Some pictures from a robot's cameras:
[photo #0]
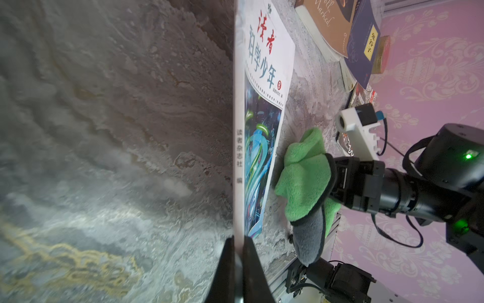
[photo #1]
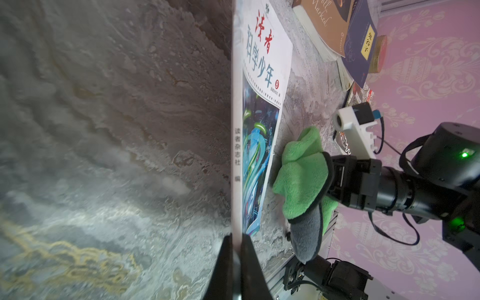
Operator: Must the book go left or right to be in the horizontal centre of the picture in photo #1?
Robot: left
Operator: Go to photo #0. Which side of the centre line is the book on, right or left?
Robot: right
